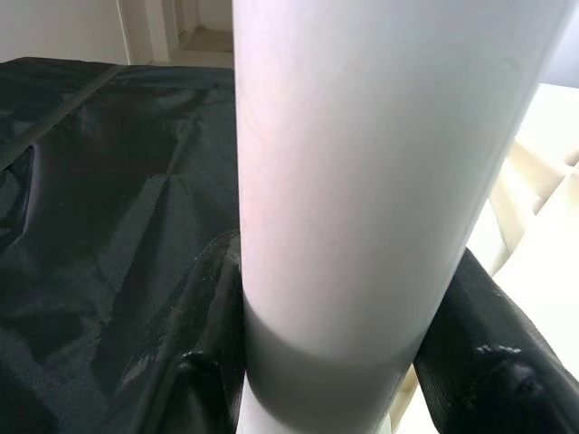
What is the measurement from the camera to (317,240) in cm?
5.2

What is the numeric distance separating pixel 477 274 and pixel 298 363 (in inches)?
1.40

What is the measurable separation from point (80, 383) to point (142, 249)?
0.08m

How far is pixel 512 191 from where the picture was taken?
25.7cm

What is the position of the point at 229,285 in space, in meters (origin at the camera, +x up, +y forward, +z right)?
(-0.012, 0.066, -0.011)

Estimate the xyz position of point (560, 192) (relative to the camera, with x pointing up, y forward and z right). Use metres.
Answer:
(0.018, 0.263, 0.192)

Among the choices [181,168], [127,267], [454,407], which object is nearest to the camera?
[454,407]

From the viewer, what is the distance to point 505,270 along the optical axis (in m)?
0.21

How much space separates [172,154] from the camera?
29.0 centimetres

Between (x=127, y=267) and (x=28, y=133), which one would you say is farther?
(x=28, y=133)

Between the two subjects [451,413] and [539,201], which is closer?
[451,413]

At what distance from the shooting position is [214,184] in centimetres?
25.9

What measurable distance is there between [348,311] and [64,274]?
0.612ft

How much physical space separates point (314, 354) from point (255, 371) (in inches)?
0.66

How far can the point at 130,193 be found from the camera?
24.6cm

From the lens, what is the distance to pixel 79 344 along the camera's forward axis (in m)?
0.16

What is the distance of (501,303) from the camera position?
0.06m

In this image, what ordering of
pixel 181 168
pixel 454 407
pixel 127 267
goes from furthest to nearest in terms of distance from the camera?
pixel 181 168 → pixel 127 267 → pixel 454 407

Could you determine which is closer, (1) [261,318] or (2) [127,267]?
(1) [261,318]

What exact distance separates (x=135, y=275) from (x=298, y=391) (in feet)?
0.49

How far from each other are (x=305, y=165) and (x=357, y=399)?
1.80 inches

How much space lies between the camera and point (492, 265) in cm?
20.9

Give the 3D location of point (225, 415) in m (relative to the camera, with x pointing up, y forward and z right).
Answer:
(-0.033, 0.061, -0.011)
